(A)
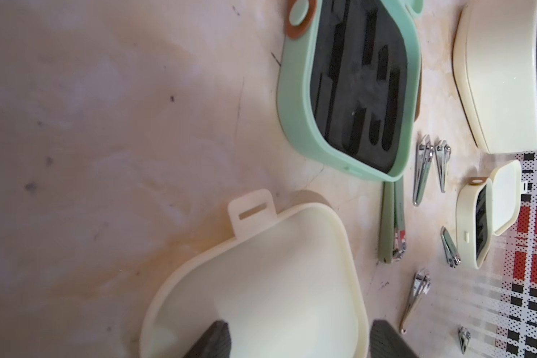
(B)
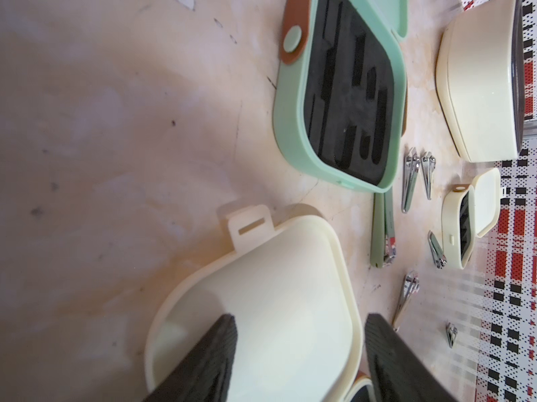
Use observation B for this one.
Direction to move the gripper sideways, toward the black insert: right.
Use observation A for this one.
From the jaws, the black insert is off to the right as seen in the photo.
